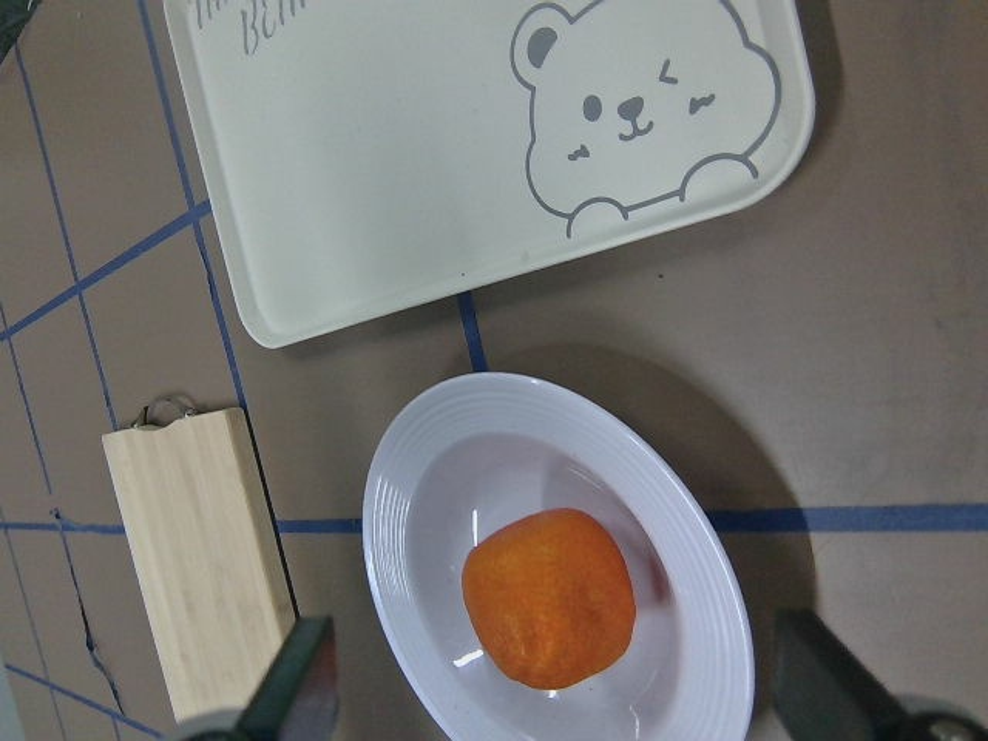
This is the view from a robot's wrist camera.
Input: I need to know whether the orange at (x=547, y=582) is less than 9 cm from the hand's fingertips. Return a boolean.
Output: False
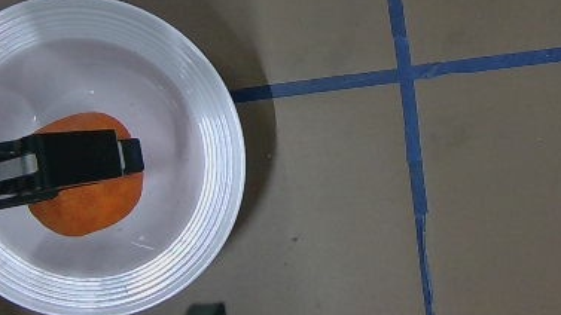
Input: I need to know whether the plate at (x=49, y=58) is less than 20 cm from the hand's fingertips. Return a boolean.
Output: False
